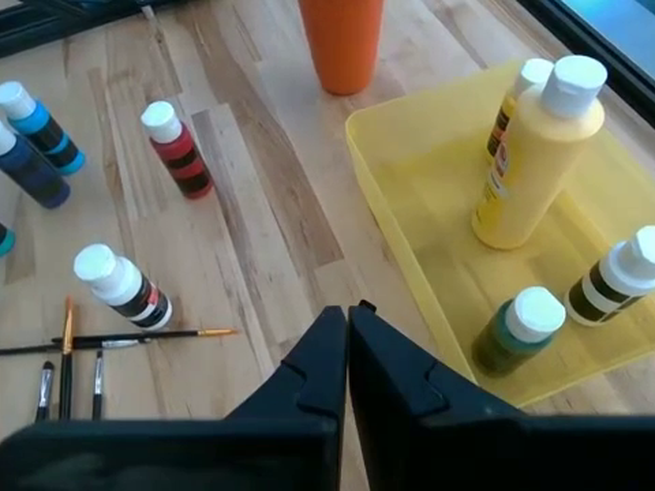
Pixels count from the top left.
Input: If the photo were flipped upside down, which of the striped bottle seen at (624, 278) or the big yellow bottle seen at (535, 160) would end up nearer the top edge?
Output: The striped bottle
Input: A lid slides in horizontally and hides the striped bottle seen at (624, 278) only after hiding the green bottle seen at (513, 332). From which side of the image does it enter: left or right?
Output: Left
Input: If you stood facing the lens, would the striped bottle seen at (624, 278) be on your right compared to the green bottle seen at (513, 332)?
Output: No
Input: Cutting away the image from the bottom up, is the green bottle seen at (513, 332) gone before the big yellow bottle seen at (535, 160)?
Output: Yes
